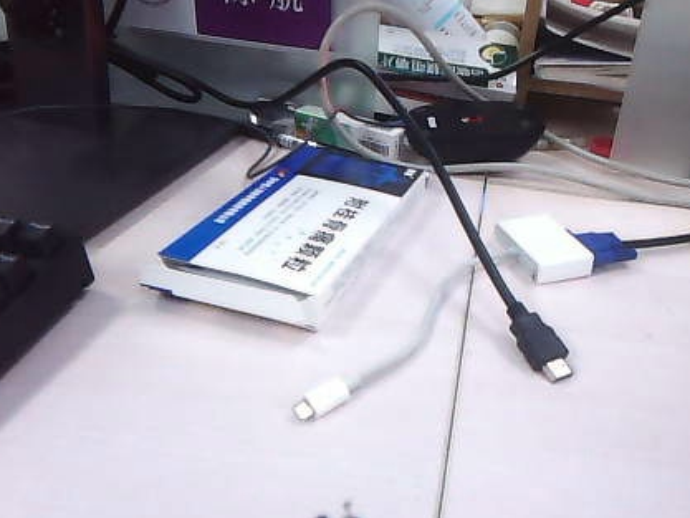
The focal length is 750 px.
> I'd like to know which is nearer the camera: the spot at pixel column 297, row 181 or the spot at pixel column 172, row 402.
the spot at pixel column 172, row 402
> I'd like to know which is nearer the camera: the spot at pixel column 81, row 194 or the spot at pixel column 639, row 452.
the spot at pixel column 639, row 452
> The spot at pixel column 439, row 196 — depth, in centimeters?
~54.9 cm
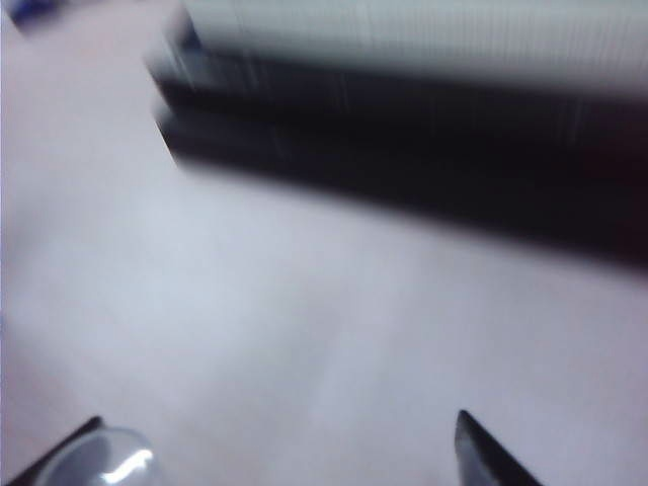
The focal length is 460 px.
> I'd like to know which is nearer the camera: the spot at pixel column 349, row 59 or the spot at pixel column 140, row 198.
the spot at pixel column 349, row 59
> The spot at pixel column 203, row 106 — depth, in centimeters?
~21.8 cm
